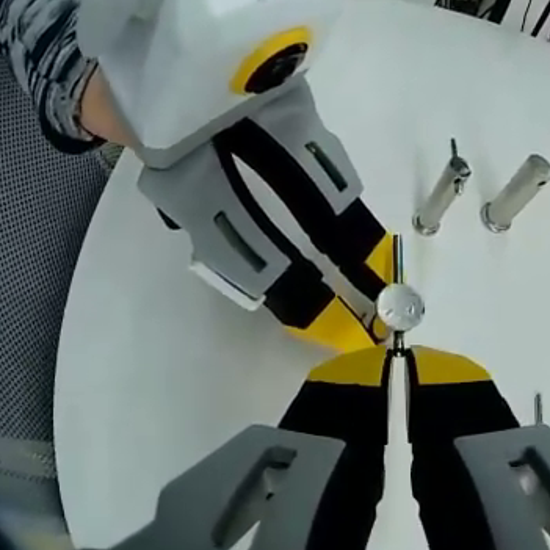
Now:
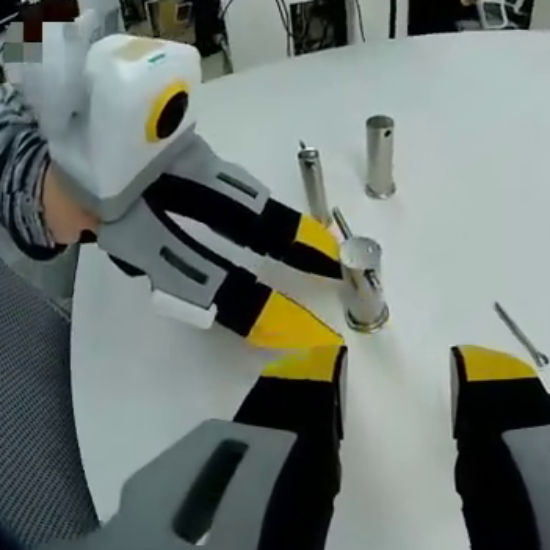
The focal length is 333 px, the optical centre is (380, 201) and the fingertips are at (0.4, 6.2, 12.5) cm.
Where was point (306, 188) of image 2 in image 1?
[435, 189]
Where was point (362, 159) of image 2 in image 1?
[498, 183]
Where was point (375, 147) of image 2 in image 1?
[519, 185]
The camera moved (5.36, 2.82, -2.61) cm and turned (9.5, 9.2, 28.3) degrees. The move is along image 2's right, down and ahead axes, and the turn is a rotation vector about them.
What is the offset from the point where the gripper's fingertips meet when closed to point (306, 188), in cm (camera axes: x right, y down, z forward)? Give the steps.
Match in image 1: (435, 189)
Lens distortion: small
Corrected for the turn = (435, 189) rotated by (-9.5, -9.2, -28.3) degrees = (384, 231)
Disparity in x = 384 - 306 = 78 px
Pixels from centre = 384 - 380 = 4 px
Depth = (focal length × move right - pixels from centre × move ahead) / disparity = (333 × 5.36 - 4 × (-2.61)) / 78 = (1784.88 - (-10.44)) / 78 = 1795.32 / 78 = 23.0 cm
Right of the camera = (x - centre x) × depth / focal length = (306 - 380) × 23.0 / 333 = -5.1 cm
Down from the camera = (y - centre y) × depth / focal length = (188 - 201) × 23.0 / 333 = -0.9 cm
From the fingertips = (right, down, depth) - fingertips = (-5.1, -0.9, 23.0) - (0.4, 6.2, 12.5) = (-5.5, -7.1, 10.5) cm
Would closing now pinch that exact spot? no
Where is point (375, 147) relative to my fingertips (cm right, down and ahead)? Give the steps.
Match in image 1: (519, 185)
Lens distortion: too large to triangulate
Estimated depth ≈ 23.6 cm
Right of the camera = (x - centre x) × depth / focal length = (375 - 380) × 23.6 / 333 = -0.4 cm
Down from the camera = (y - centre y) × depth / focal length = (147 - 201) × 23.6 / 333 = -3.8 cm
From the fingertips = (right, down, depth) - fingertips = (-0.4, -3.8, 23.6) - (0.4, 6.2, 12.5) = (-0.8, -10.0, 11.1) cm
Would closing now pinch that exact spot? no
